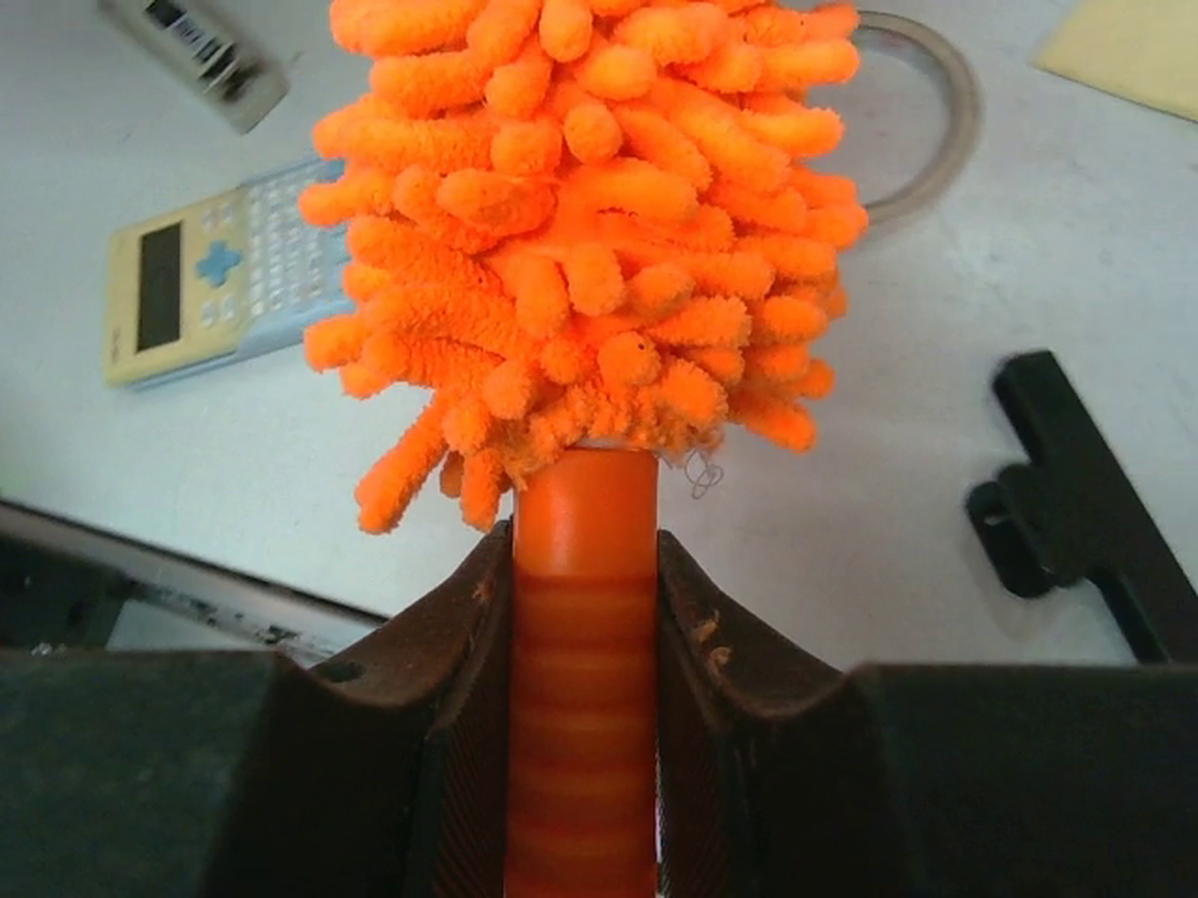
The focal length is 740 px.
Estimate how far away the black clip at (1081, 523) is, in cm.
20.4
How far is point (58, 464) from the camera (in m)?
0.321
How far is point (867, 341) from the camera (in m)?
0.248
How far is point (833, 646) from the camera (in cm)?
22.4
